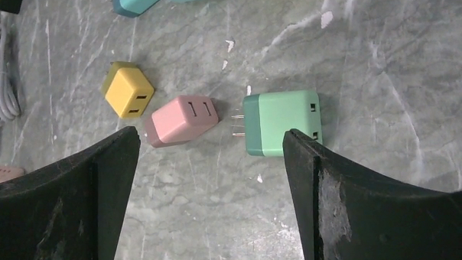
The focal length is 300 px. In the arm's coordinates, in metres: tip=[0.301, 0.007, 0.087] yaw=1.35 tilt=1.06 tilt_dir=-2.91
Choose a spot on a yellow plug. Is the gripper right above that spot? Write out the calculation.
Yellow plug: at (128, 90)
Going straight down, the gripper lands at: (268, 125)
Offset right in the picture ≈ -0.149 m
Offset up in the picture ≈ 0.025 m
Picture right, in the arm's axes = (cos(yaw), sin(yaw)) = (cos(1.35), sin(1.35)) = (0.219, 0.976)
Picture up, in the arm's axes = (-sin(yaw), cos(yaw)) = (-0.976, 0.219)
Move = offset right × picture right + offset up × picture up = -0.149 × (0.219, 0.976) + 0.025 × (-0.976, 0.219) = (-0.057, -0.140) m
New position = tip + move = (0.301, 0.007) + (-0.057, -0.140) = (0.244, -0.133) m
Distance to move = √((-0.057)² + (-0.140)²) = 0.151 m
Lined up (within 0.02 m)? 0.151 ≥ 0.02, so no
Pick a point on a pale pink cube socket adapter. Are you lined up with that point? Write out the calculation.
Pale pink cube socket adapter: at (177, 123)
Going straight down, the gripper lands at: (268, 125)
Offset right in the picture ≈ -0.068 m
Offset up in the picture ≈ -0.002 m
Picture right, in the arm's axes = (cos(yaw), sin(yaw)) = (cos(1.35), sin(1.35)) = (0.219, 0.976)
Picture up, in the arm's axes = (-sin(yaw), cos(yaw)) = (-0.976, 0.219)
Move = offset right × picture right + offset up × picture up = -0.068 × (0.219, 0.976) + (-0.002) × (-0.976, 0.219) = (-0.013, -0.067) m
New position = tip + move = (0.301, 0.007) + (-0.013, -0.067) = (0.288, -0.060) m
Distance to move = √((-0.013)² + (-0.067)²) = 0.068 m
Lined up (within 0.02 m)? 0.068 ≥ 0.02, so no
